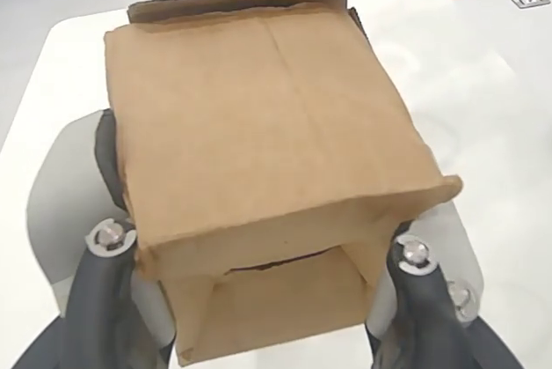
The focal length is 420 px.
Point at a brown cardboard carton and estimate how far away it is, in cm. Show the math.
Pixel: (272, 156)
Edge pixels: (125, 190), (418, 135)
Size in the image = √((418 − 125)² + (190 − 135)²) = 298 px
Actual size ≈ 6.8 cm
Distance = focal length × actual size ÷ size in the image = 420 × 6.8 ÷ 298 = 9.6 cm
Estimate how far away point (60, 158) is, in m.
0.097
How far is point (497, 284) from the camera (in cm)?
31.9
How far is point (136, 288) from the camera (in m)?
0.086
